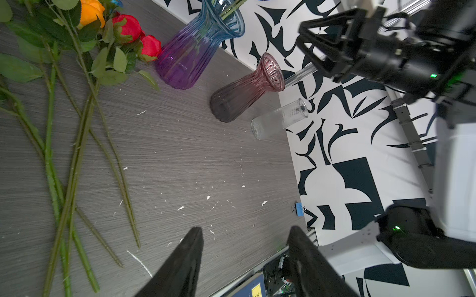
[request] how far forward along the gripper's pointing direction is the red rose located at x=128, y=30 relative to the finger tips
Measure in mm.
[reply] 339 millimetres along the approach axis.
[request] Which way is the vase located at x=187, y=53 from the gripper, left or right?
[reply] I'm going with left.
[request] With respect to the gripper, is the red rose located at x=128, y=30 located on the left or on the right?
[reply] Confirmed: left.
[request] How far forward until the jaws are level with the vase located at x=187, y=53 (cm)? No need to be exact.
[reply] 34 centimetres from the fingertips.
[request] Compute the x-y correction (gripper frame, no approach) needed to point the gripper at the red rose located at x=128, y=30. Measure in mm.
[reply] Shift 236 millimetres left and 128 millimetres up.
